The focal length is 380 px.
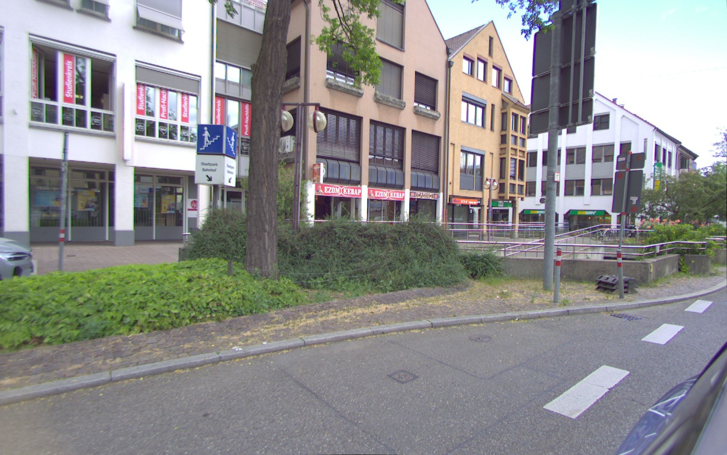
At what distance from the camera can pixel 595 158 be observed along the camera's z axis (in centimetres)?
3945

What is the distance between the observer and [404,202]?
71.0 feet

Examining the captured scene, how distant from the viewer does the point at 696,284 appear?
9369 millimetres

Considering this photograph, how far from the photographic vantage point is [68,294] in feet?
14.3

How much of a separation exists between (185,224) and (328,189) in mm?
7405

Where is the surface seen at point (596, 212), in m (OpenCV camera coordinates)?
(24.94, -1.08, 39.43)

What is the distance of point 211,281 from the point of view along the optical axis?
5.26 metres

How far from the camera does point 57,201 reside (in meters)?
15.5

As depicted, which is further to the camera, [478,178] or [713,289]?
[478,178]

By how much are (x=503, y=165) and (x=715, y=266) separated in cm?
1753

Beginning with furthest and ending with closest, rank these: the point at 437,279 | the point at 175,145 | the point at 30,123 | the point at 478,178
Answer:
the point at 478,178 > the point at 175,145 > the point at 30,123 > the point at 437,279

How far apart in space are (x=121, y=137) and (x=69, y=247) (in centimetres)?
437

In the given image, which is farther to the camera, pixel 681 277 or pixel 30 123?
pixel 30 123

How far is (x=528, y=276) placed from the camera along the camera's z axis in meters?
9.27

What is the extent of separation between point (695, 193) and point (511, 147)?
15.0 metres

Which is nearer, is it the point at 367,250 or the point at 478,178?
the point at 367,250

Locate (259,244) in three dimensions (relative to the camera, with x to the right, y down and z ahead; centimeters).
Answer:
(-166, 34, 632)

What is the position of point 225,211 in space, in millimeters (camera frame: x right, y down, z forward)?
(-3360, -293, 9461)

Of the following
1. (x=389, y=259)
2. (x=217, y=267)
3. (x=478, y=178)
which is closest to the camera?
(x=217, y=267)

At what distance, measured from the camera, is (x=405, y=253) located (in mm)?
8260

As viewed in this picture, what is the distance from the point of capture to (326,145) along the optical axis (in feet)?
59.4

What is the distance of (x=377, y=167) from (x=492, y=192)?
11.7 meters

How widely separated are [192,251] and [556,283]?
8356 millimetres
